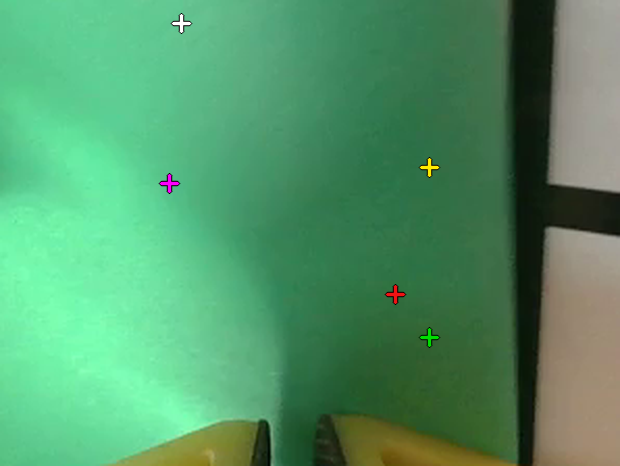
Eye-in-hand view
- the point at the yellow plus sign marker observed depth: 7.6cm
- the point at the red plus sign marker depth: 8.3cm
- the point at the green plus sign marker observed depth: 8.3cm
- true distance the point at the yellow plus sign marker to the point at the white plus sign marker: 3.0cm
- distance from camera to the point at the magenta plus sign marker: 9.2cm
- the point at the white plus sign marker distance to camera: 8.3cm
